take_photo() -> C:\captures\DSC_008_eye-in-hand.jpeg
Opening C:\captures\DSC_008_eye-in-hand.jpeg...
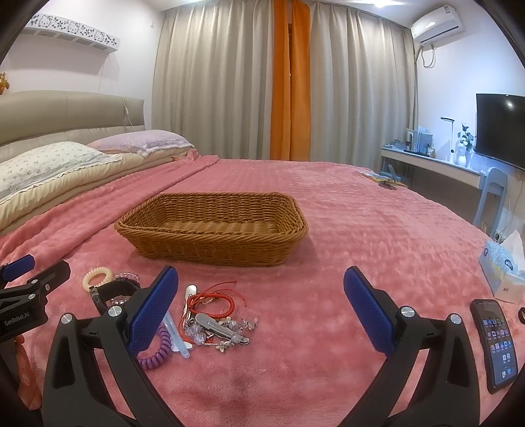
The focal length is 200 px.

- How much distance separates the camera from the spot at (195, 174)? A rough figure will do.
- 916 millimetres.
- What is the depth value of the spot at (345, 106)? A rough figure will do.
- 1809 millimetres.
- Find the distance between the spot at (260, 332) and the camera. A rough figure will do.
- 173 millimetres.
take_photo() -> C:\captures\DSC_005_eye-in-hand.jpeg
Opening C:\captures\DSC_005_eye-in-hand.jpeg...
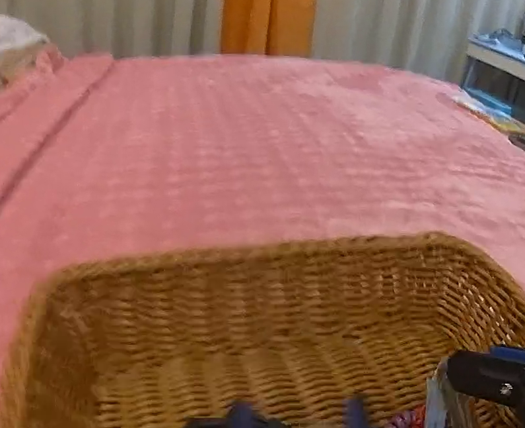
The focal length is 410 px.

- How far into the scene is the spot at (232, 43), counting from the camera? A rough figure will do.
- 1771 millimetres.
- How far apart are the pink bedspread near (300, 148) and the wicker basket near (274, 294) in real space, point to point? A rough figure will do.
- 333 millimetres.
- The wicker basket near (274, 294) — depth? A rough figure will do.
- 235 millimetres.
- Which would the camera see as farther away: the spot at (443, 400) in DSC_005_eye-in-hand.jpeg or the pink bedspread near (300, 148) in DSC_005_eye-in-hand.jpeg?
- The pink bedspread near (300, 148) in DSC_005_eye-in-hand.jpeg.
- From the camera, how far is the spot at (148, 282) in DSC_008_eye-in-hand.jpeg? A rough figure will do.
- 227 millimetres.
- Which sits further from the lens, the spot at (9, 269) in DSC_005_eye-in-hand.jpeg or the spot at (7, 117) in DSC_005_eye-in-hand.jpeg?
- The spot at (7, 117) in DSC_005_eye-in-hand.jpeg.
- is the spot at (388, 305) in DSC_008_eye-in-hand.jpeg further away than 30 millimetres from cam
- Yes.
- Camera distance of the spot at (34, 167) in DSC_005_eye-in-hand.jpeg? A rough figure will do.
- 467 millimetres.
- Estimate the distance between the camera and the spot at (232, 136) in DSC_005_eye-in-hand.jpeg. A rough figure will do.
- 564 millimetres.
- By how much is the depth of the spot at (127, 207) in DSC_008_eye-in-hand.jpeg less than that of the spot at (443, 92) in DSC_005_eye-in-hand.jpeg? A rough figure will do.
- 655 millimetres.
